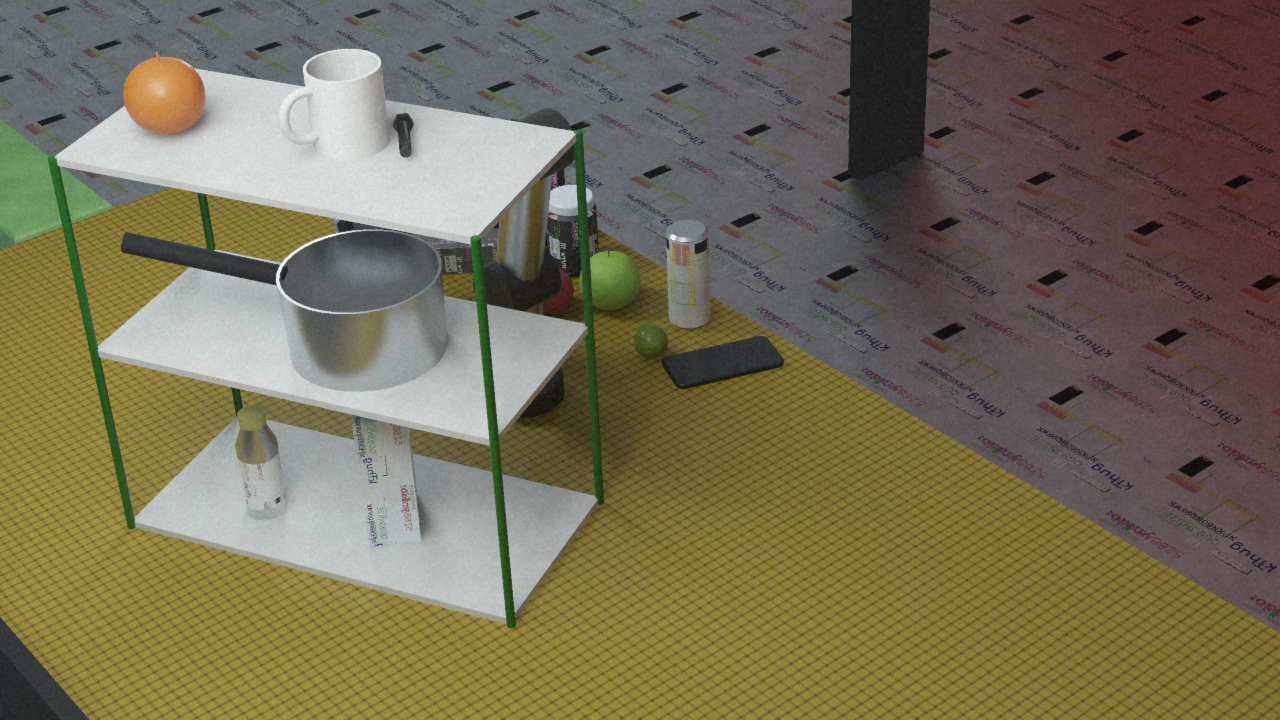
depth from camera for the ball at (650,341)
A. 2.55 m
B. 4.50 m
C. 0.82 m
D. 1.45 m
A
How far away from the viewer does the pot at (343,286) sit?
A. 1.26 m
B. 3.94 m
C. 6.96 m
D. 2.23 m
D
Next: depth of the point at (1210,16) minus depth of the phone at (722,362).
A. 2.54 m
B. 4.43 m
A
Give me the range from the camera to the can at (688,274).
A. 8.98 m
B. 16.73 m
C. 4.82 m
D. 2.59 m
D
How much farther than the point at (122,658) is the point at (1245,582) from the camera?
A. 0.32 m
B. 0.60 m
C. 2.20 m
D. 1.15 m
D
